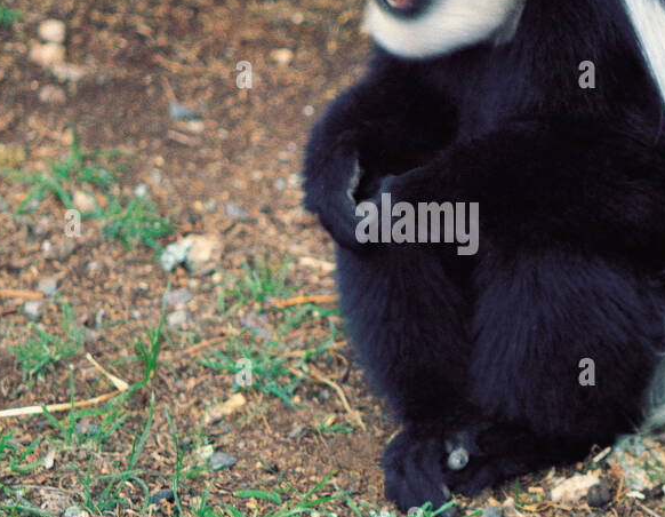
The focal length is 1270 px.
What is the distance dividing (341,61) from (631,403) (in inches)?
62.1

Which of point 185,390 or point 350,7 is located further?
point 350,7

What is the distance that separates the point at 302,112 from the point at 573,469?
1.45 metres

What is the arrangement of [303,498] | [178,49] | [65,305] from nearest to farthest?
[303,498] → [65,305] → [178,49]

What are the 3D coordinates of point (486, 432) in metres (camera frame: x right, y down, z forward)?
(0.33, 0.37, 2.70)

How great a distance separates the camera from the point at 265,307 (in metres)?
3.12

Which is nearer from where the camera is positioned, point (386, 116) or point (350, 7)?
point (386, 116)

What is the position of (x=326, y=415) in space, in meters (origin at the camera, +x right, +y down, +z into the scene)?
(-0.01, 0.35, 2.85)

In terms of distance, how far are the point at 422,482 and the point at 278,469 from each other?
30 centimetres

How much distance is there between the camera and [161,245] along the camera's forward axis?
10.7 ft

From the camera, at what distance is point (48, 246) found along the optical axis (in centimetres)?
323

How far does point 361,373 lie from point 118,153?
0.98m

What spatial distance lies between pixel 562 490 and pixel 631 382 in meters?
0.27

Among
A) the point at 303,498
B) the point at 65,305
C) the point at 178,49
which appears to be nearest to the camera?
the point at 303,498

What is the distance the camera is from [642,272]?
266cm

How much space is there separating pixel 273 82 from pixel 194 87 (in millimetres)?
230

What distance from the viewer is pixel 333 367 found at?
2979mm

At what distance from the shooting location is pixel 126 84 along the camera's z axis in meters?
3.65

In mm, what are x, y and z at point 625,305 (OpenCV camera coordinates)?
(609, 99, 2603)

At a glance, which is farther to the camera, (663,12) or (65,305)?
(65,305)

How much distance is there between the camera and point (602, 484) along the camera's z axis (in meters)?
2.63

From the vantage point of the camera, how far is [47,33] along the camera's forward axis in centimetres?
368

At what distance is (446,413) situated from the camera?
2746mm
